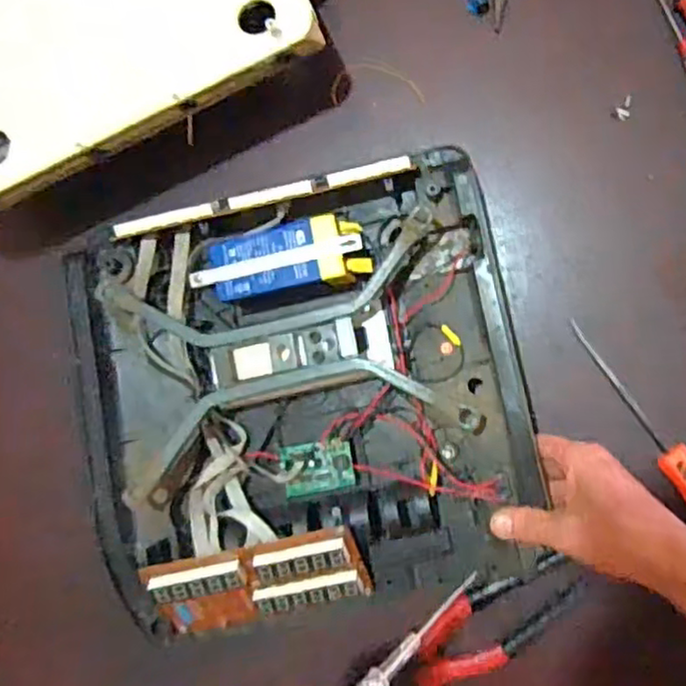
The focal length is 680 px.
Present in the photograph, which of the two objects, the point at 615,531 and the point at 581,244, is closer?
the point at 615,531

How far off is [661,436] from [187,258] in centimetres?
39.8

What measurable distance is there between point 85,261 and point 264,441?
0.197 m

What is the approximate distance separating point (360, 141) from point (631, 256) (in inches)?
9.79

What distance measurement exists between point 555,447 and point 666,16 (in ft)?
1.215

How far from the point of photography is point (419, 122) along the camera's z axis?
559 mm

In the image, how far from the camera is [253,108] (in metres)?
0.587

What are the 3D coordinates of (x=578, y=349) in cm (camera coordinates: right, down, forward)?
(19.4, 0.3, 52.7)

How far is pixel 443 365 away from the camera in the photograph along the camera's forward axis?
515mm

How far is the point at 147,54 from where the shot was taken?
58.1cm

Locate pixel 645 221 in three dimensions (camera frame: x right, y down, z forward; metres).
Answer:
(0.248, -0.101, 0.508)

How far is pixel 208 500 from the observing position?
54.5cm

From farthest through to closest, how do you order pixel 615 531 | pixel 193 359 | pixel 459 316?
1. pixel 193 359
2. pixel 459 316
3. pixel 615 531

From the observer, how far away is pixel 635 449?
0.570 metres

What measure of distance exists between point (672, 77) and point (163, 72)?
16.85 inches

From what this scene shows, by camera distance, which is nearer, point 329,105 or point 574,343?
point 574,343

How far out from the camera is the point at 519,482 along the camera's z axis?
0.495 metres

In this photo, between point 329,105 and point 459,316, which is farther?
point 329,105

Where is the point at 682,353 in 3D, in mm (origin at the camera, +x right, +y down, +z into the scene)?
(272, 7, 502)

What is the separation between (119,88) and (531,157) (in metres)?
0.351

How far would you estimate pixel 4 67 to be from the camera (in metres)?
0.606

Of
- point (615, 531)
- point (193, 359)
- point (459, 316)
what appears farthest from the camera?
point (193, 359)

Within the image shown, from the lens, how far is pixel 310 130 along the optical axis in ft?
1.932
